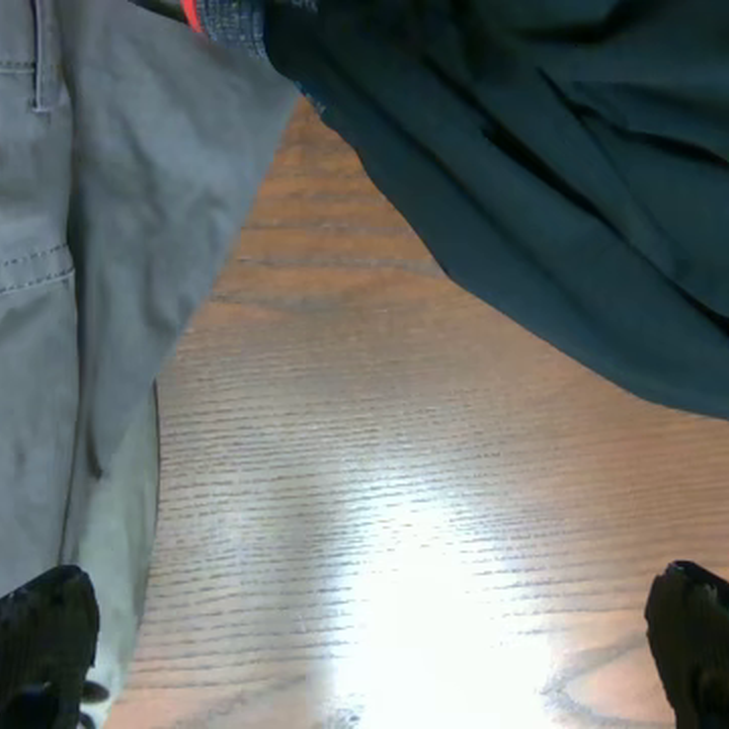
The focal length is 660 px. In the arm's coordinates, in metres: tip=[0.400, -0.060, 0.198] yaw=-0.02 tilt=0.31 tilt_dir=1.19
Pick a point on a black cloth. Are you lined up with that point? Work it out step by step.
Black cloth: at (598, 140)
Spot straight below the gripper: (321, 363)
Offset right in the image: about 0.118 m
Offset up in the image: about 0.098 m
Image right, in the arm's axes = (cos(yaw), sin(yaw)) = (cos(-0.02), sin(-0.02)) = (1.000, -0.020)
Image up, in the arm's axes = (-sin(yaw), cos(yaw)) = (0.020, 1.000)
Move = offset right * image right + offset up * image up = 0.118 * (1.000, -0.020) + 0.098 * (0.020, 1.000) = (0.120, 0.096) m
Target = tip + move = (0.400, -0.060) + (0.120, 0.096) = (0.520, 0.036) m
Length of the move = sqrt(0.120^2 + 0.096^2) = 0.154 m
Lined up (within 0.02 m)? 0.154 >= 0.02, so no
